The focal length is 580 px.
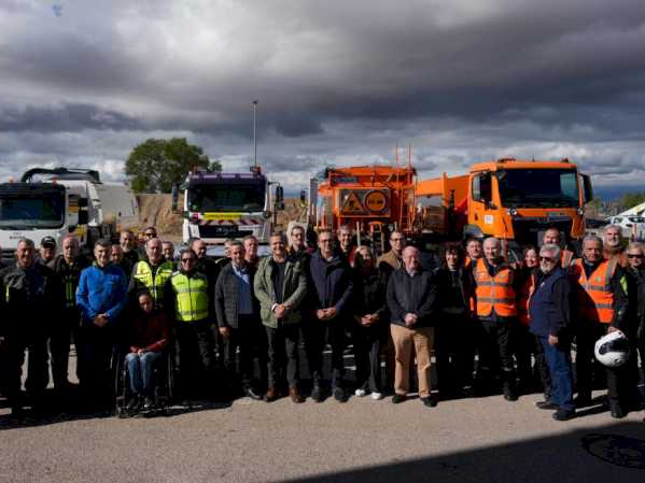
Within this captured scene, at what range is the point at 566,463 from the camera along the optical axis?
194 inches

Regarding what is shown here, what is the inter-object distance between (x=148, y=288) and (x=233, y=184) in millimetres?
7693

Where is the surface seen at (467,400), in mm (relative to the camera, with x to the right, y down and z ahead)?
(1594, 1755, 6549)

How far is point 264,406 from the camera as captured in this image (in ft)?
20.5

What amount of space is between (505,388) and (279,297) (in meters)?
2.69

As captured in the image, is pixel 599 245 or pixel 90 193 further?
pixel 90 193

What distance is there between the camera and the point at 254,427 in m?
5.59

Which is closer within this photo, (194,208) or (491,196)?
(491,196)

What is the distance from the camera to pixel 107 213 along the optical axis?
16730 millimetres

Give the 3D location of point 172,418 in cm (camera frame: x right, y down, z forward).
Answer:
(-152, 180, 583)

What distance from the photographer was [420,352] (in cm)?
644

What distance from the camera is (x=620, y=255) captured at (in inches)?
256

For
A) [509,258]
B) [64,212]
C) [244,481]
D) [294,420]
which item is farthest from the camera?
[64,212]

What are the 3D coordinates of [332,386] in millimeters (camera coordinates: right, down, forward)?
(107, 1657, 6674)

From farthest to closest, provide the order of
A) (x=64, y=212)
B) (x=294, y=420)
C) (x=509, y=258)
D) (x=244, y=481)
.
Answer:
(x=64, y=212) > (x=509, y=258) > (x=294, y=420) > (x=244, y=481)

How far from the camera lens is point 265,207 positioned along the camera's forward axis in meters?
13.7

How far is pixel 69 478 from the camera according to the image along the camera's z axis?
4.42m

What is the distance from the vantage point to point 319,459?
4.86m

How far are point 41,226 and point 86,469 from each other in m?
9.50

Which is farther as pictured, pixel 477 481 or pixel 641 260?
pixel 641 260

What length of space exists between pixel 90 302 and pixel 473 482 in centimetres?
400

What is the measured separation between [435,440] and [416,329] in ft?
4.42

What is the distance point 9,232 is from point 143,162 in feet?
157
